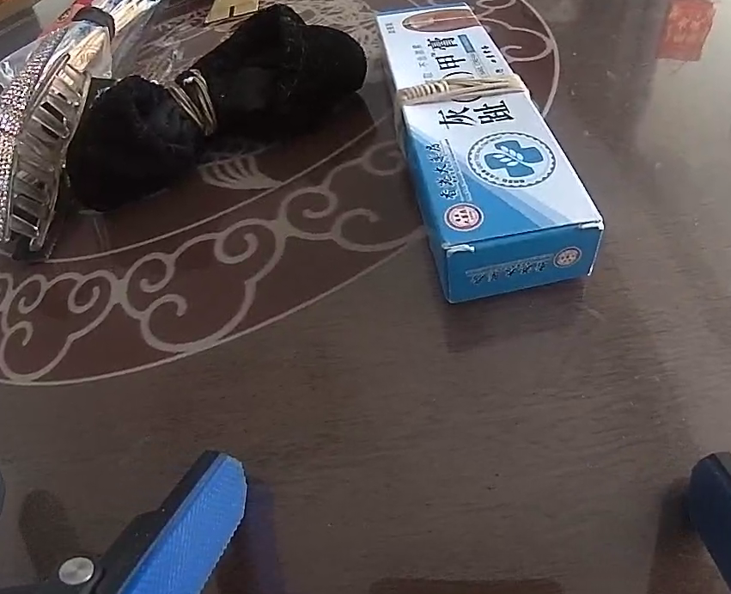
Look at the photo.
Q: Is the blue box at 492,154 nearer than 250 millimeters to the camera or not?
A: yep
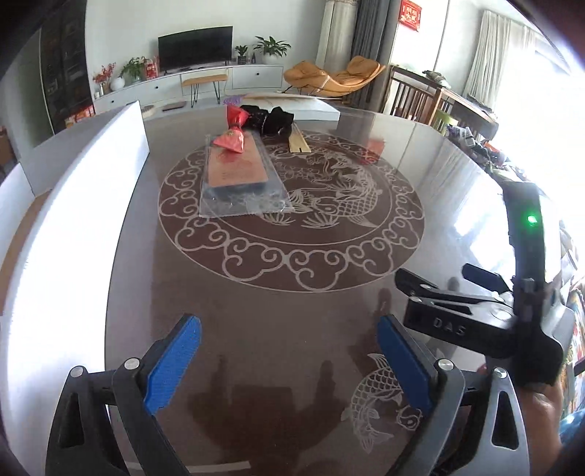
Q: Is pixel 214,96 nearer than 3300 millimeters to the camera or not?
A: yep
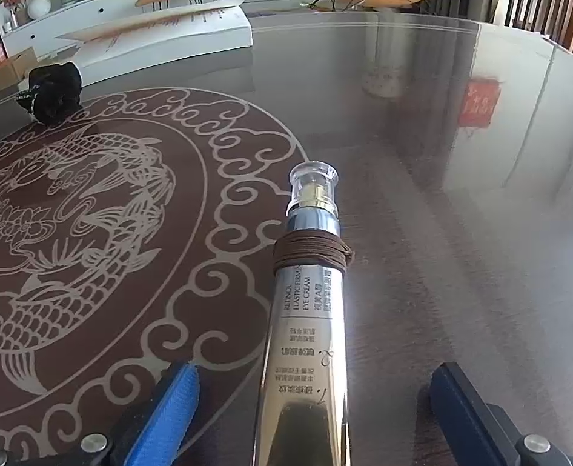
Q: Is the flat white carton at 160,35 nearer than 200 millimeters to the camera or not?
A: nope
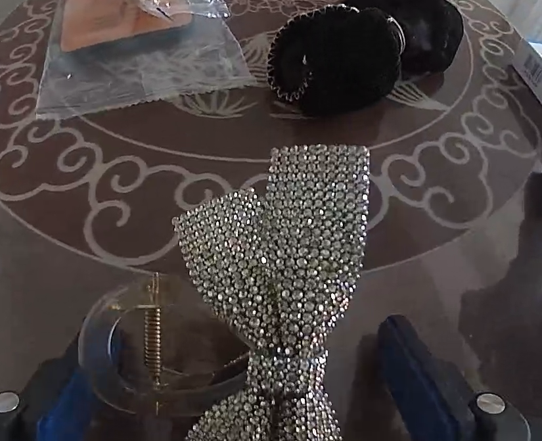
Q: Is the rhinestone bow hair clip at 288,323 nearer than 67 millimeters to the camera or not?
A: nope
